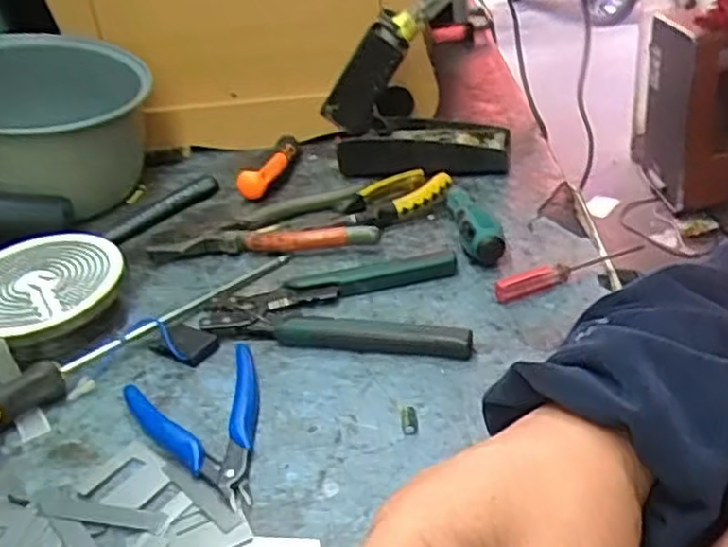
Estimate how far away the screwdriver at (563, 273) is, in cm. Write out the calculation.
Edges: (495, 295), (643, 245)
True size across the line of sight ≈ 11.1 cm
Apparent size = √((643 − 495)² + (295 − 245)²) = 156 px
Focal length ≈ 730 px
Distance = focal length × true size / apparent size = 730 × 11.1 / 156 = 51.9 cm
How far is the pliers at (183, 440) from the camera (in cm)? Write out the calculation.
Edges: (236, 345), (236, 511)
True size across the line of sight ≈ 9.5 cm
Apparent size = 511 − 345 = 166 px
Distance = focal length × true size / apparent size = 730 × 9.5 / 166 = 41.8 cm
